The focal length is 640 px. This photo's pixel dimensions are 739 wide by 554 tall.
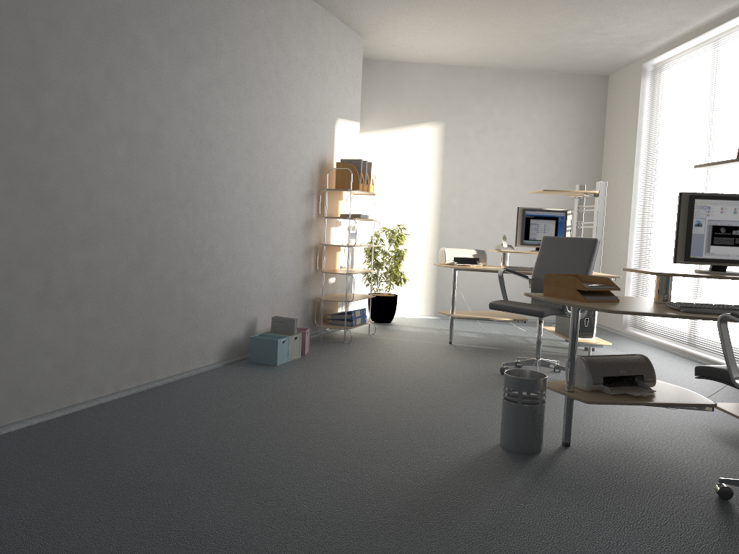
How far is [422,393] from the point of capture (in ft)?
13.5

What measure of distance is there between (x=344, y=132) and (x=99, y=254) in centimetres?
334

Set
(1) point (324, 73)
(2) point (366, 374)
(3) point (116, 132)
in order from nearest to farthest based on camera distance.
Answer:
(3) point (116, 132) → (2) point (366, 374) → (1) point (324, 73)

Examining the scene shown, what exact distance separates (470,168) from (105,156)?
16.1 ft

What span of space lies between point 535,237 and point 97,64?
4099mm

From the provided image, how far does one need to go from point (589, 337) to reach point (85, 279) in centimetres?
417

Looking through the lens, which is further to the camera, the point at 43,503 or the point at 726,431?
the point at 726,431

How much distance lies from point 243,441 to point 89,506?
864 millimetres

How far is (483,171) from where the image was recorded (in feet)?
25.0

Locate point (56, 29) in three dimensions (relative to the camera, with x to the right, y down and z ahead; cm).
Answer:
(-155, -123, 316)

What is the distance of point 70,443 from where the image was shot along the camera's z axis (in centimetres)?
293

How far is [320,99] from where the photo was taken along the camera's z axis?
5816 mm

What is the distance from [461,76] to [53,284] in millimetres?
5569

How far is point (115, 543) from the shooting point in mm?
2054

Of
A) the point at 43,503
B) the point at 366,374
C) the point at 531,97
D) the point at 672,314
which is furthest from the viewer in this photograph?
the point at 531,97

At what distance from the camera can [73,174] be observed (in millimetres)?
3323

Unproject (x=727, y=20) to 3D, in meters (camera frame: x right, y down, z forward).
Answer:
(3.04, -2.18, 5.43)

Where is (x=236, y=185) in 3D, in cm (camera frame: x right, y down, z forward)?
(-97, -67, 468)

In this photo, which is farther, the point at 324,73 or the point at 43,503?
the point at 324,73

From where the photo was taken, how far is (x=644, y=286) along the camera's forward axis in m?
6.75

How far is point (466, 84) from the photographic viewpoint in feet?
24.7

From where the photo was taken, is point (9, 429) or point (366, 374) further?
point (366, 374)

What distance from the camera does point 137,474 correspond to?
261 centimetres
